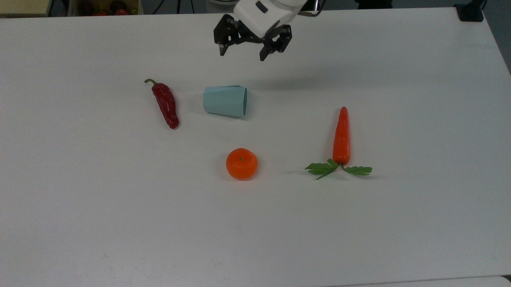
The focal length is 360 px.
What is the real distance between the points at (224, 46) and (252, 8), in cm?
17.4
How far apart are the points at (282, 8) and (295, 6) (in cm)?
2.2
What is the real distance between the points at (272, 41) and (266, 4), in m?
0.18
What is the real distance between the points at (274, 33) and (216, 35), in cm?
12.1
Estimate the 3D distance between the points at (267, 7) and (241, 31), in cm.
11.9
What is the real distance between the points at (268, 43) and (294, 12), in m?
0.12
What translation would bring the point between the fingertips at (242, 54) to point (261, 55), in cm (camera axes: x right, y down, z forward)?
4.3, 0.1, 0.9
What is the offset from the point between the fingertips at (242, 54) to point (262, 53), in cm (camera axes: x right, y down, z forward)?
4.4, -0.2, 0.6
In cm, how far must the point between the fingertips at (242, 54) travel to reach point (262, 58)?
4.5
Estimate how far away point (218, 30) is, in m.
0.70
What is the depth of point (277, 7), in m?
0.58
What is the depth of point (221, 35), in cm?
68.7
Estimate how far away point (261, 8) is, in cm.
57.2
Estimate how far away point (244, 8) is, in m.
0.57
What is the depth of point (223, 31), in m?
0.68
